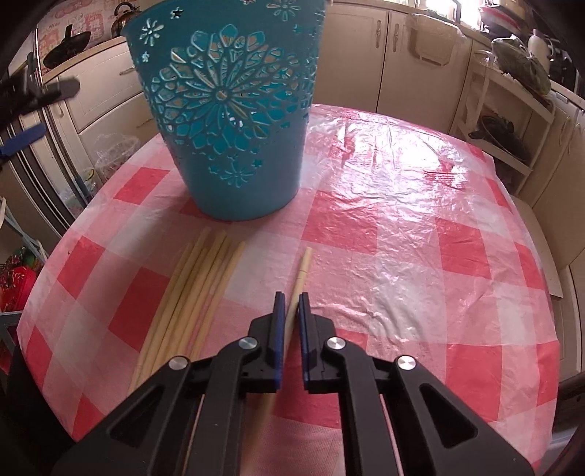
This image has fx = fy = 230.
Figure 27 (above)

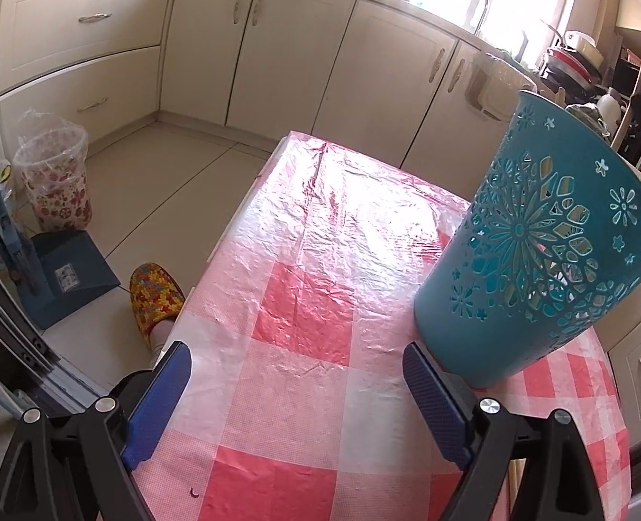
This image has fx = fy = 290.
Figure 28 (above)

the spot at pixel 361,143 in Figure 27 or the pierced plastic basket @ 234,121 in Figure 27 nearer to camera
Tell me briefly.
That would be the pierced plastic basket @ 234,121 in Figure 27.

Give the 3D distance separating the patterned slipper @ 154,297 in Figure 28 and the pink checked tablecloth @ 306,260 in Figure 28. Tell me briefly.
Estimated: 41.7 cm.

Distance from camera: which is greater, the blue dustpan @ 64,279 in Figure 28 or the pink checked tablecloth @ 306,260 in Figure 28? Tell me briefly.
The blue dustpan is more distant.

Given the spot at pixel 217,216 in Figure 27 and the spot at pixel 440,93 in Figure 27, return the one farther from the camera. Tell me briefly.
The spot at pixel 440,93 in Figure 27 is farther.

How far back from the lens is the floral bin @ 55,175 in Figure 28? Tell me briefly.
Estimated at 44.2 cm.

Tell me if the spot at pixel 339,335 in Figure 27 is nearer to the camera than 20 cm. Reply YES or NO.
YES

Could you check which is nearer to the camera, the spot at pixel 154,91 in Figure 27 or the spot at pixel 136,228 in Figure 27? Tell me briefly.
Should be the spot at pixel 154,91 in Figure 27.

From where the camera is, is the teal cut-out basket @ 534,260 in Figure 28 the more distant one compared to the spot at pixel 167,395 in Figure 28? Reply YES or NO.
YES

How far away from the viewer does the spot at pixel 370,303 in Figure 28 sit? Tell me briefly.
18.6 cm.

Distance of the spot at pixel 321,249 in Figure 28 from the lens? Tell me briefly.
About 20.2 cm.

